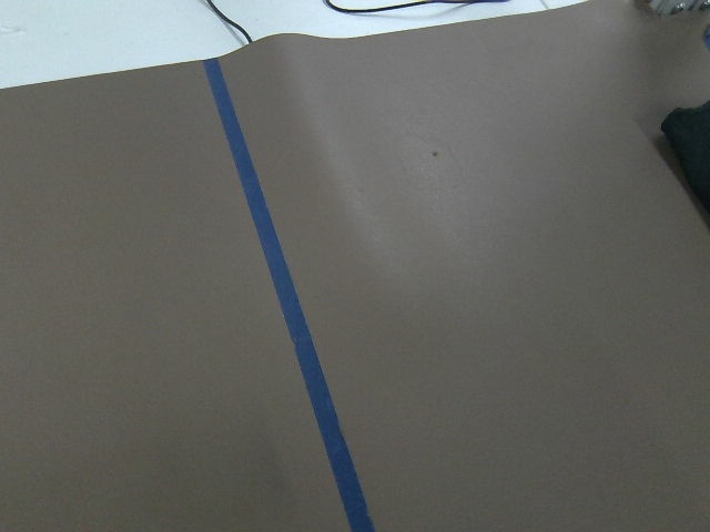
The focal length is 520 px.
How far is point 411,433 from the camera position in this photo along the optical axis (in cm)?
25.1

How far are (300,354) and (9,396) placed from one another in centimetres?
13.5

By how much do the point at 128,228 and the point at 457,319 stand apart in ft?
0.62

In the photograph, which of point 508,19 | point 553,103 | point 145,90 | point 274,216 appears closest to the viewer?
point 274,216

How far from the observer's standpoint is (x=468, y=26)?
0.40m

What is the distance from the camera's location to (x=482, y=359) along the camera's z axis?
273 mm

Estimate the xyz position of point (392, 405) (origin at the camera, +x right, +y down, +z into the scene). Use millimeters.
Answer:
(18, 68, 257)

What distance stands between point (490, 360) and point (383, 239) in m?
0.09

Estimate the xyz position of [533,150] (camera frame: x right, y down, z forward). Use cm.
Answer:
(12.0, -8.0, 34.8)

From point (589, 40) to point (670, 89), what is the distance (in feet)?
0.24

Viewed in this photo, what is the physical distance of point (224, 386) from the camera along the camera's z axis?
0.25 meters

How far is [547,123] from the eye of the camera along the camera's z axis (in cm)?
36.1

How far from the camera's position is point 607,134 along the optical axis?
1.190 ft

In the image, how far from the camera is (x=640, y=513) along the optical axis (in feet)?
0.80

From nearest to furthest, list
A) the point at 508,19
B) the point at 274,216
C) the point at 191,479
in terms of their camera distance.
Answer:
1. the point at 191,479
2. the point at 274,216
3. the point at 508,19

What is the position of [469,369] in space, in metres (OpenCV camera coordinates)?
(0.060, 0.053, 0.269)

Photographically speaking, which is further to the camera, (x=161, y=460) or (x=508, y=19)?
(x=508, y=19)

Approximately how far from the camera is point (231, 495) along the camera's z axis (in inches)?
9.05

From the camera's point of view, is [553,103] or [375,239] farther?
[553,103]

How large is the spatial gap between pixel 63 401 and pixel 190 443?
0.06 m

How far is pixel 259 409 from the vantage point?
249 millimetres

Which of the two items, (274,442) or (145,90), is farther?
(145,90)

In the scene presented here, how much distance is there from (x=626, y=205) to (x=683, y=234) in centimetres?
3.9
